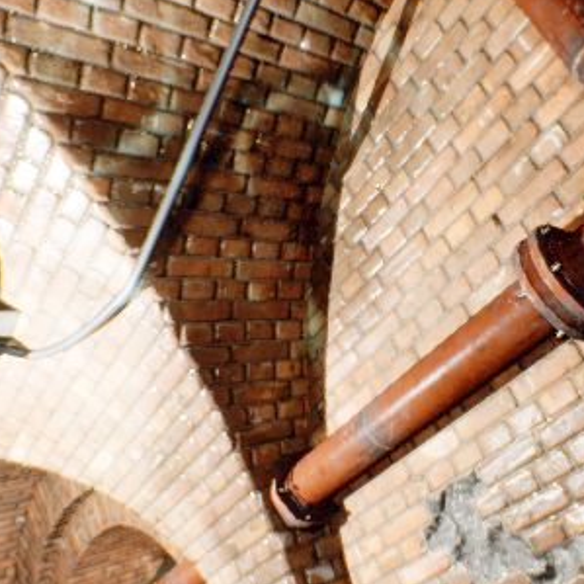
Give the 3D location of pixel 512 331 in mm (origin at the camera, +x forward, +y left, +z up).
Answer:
(1934, -719, -127)

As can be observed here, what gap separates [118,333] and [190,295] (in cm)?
36

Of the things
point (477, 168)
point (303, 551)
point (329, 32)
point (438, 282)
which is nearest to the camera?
point (477, 168)

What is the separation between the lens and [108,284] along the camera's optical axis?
2667 mm

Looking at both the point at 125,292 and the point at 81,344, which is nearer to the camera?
the point at 125,292

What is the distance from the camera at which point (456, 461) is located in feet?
7.70

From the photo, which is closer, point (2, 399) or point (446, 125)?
point (446, 125)

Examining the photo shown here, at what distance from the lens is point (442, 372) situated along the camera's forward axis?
2.16m

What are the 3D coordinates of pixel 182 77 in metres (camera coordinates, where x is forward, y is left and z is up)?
(2.42, 0.38, 0.80)

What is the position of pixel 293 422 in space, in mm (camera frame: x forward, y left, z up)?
(2999, -29, -616)

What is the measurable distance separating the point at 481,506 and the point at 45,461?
2.39 m

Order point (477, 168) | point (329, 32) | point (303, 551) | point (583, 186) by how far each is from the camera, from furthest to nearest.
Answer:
point (303, 551) > point (329, 32) > point (477, 168) > point (583, 186)

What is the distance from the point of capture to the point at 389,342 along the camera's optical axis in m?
2.64

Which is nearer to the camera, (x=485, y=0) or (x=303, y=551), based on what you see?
(x=485, y=0)

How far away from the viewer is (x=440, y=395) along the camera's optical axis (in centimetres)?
219

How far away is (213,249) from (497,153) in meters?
1.24

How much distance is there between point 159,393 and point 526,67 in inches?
80.3

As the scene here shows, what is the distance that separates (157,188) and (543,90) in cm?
149

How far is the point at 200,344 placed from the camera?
275 cm

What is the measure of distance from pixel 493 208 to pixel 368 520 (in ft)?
4.82

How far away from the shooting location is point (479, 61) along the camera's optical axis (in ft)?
7.45

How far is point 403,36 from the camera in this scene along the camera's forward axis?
2588 millimetres

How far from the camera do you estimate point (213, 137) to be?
2.59 m
